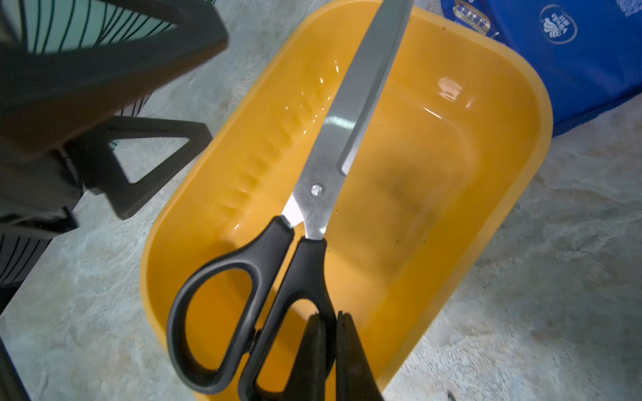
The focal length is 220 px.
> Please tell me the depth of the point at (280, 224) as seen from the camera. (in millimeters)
That's 88 mm.
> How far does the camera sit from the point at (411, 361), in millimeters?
I'd estimate 160 mm.
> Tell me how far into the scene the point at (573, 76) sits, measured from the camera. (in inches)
It's roughly 6.1 in from the lens.
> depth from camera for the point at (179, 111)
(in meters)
It's about 0.245 m away.
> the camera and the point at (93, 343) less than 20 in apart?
Yes.
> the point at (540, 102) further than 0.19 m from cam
No.
